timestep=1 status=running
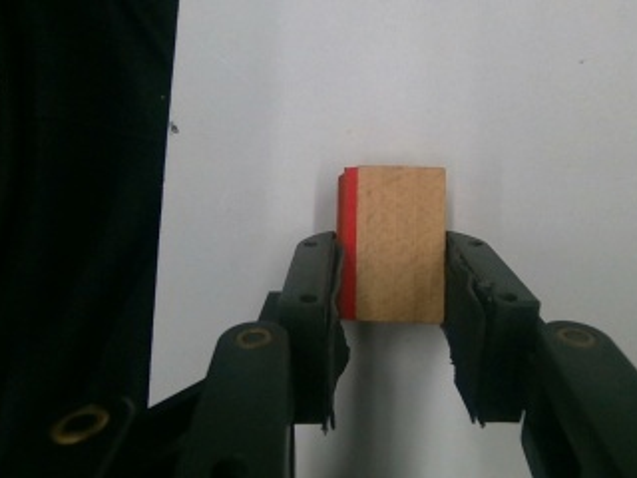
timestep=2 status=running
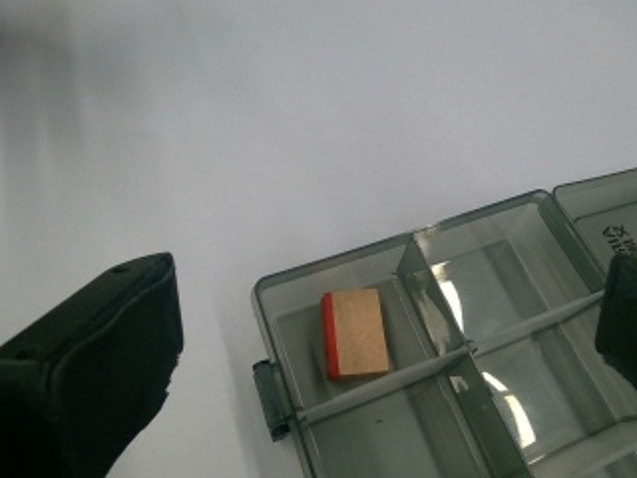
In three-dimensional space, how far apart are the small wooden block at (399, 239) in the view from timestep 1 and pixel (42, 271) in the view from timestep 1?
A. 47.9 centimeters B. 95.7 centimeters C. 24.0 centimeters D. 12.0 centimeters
D
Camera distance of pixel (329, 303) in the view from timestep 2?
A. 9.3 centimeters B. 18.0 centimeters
B
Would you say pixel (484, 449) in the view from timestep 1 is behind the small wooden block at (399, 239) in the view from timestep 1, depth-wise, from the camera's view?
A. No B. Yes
B
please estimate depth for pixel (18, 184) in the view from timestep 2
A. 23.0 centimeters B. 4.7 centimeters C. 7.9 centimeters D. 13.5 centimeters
A
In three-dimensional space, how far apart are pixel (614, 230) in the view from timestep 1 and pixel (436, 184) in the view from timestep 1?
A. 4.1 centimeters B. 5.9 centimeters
B
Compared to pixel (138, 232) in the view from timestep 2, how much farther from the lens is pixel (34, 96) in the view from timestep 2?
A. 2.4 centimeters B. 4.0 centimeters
B
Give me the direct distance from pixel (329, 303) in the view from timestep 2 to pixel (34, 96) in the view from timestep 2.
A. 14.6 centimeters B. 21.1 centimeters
B
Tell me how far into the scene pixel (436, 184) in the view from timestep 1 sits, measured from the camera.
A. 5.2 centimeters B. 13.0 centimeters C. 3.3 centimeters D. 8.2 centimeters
D
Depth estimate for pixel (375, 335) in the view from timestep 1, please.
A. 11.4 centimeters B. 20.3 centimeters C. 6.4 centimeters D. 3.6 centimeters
A
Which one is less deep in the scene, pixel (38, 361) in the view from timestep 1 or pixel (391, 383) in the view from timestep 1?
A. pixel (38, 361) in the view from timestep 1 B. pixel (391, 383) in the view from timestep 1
B
